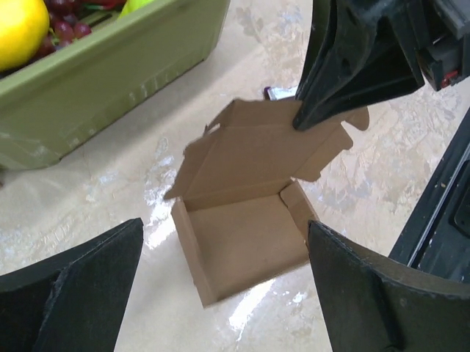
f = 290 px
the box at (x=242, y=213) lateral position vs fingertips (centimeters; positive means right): +1.2
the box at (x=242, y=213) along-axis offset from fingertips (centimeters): 7.8
